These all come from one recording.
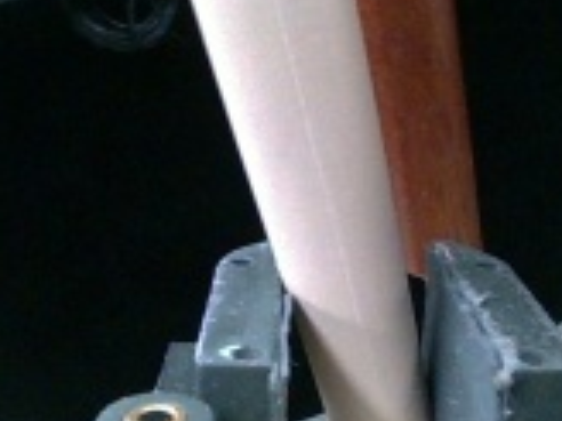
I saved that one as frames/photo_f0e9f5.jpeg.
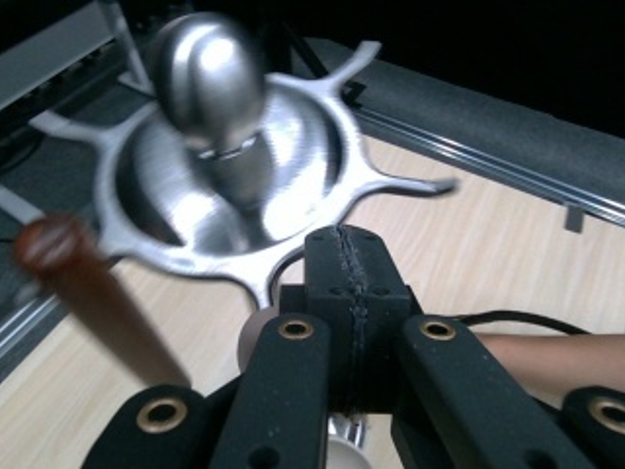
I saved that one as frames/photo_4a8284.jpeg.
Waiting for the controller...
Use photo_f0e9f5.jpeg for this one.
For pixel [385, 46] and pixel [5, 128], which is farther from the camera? pixel [5, 128]
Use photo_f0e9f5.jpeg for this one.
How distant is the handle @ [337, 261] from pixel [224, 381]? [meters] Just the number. 0.021
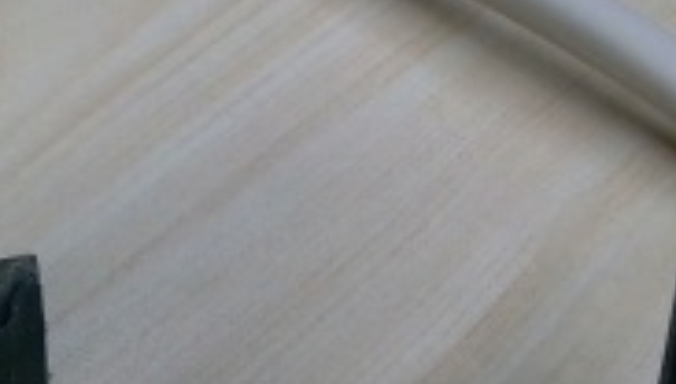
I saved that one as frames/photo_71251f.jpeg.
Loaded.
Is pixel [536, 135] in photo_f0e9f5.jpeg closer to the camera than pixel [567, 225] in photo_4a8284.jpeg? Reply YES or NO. NO
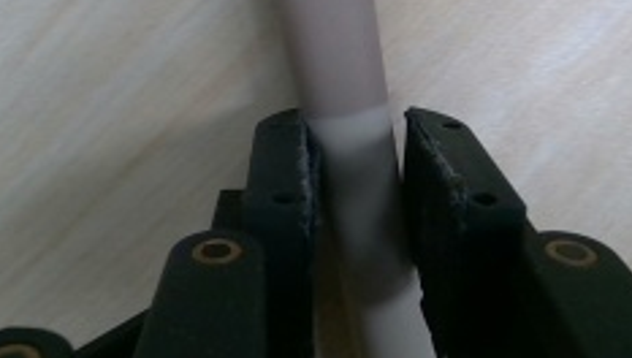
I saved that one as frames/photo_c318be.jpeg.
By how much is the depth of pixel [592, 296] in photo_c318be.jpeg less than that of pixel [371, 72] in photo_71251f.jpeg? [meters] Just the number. 0.098
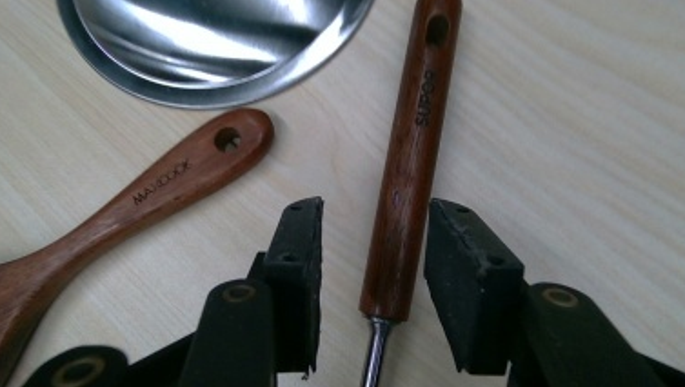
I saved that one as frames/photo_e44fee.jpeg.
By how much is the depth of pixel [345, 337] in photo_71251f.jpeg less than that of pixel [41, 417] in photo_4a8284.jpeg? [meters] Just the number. 0.333
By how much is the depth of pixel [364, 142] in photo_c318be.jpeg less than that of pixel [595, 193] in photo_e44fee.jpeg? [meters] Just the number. 0.061
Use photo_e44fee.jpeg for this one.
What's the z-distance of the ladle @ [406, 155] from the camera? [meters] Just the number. 0.144
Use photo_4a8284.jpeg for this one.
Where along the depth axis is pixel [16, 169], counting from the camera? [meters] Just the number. 1.648
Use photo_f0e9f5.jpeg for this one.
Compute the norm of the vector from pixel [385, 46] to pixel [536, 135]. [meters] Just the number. 1.138
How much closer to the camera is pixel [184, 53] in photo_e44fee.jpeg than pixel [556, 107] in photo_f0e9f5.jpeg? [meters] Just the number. 1.030
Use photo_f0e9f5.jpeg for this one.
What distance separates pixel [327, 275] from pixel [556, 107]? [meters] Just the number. 1.201
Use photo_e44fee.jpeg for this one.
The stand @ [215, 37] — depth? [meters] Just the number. 0.164
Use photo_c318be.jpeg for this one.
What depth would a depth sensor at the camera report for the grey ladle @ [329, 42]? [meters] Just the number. 0.085
